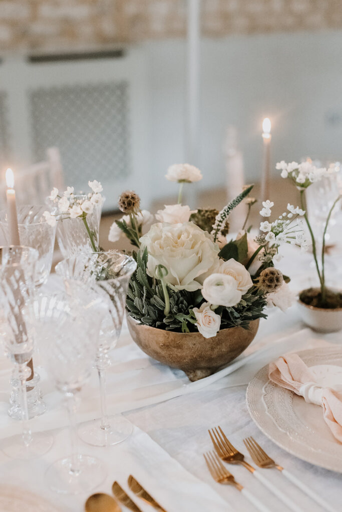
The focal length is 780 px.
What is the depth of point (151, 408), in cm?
103.6
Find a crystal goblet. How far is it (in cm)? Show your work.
Location: (70, 373)
Opposite edges: (67, 282), (76, 493)
Size in the image = sqrt((76 - 67)**2 + (493 - 282)**2) = 211 px
Physical size ~ 23.3 cm
Distance from the camera = focal length * physical size / size in the image = 780 * 23.3 / 211 = 86.1 cm
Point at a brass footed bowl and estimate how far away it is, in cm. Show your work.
Location: (193, 346)
Opposite edges: (135, 342), (245, 348)
Size in the image = sqrt((245 - 135)**2 + (348 - 342)**2) = 110 px
Physical size ~ 14.7 cm
Distance from the camera = focal length * physical size / size in the image = 780 * 14.7 / 110 = 104.2 cm
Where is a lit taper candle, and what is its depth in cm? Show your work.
Location: (12, 209)
Opposite edges: (8, 169), (14, 244)
Size in the image = sqrt((14 - 8)**2 + (244 - 169)**2) = 75 px
Physical size ~ 9.8 cm
Distance from the camera = focal length * physical size / size in the image = 780 * 9.8 / 75 = 101.9 cm
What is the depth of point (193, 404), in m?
1.039
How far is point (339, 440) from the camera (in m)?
0.931
